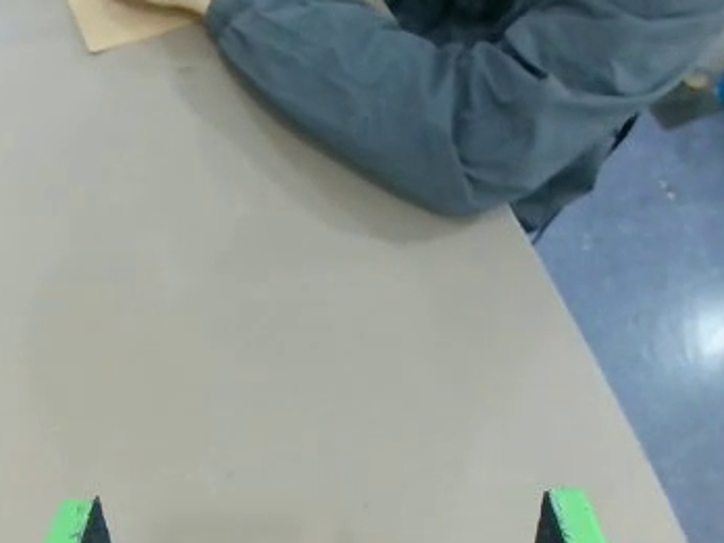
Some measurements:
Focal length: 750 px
How far do you reckon the point at 227,92 is from the point at 704,358 (inches)? 57.2
Which one's further back, the point at 714,207 or the point at 250,325? point at 714,207
the depth at the point at 704,358 (inches)? 64.9
Depth estimate for the point at 527,331, please. Give it in inches. 21.3
